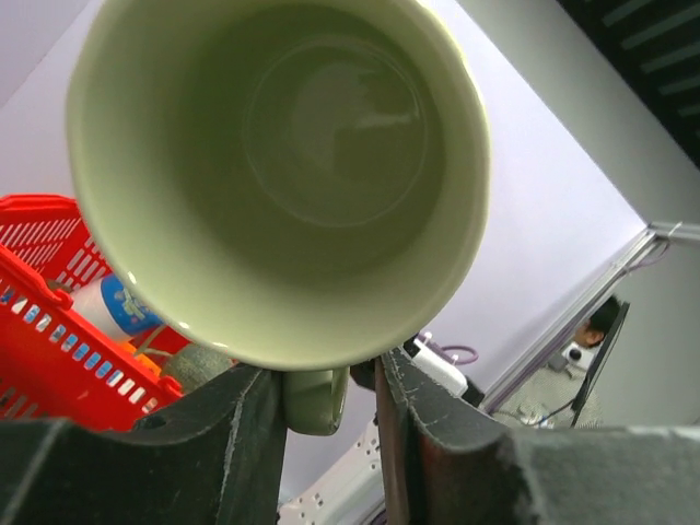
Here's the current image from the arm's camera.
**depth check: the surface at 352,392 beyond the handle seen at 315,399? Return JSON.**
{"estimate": true}

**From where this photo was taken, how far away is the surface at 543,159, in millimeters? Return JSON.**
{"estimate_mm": 801}

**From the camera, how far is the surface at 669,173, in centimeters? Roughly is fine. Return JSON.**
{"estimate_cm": 226}

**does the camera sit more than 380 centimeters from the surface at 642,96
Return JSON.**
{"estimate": false}

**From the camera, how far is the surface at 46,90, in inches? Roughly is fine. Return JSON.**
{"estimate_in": 29}

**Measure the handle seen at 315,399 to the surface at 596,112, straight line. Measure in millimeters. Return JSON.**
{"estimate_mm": 2517}

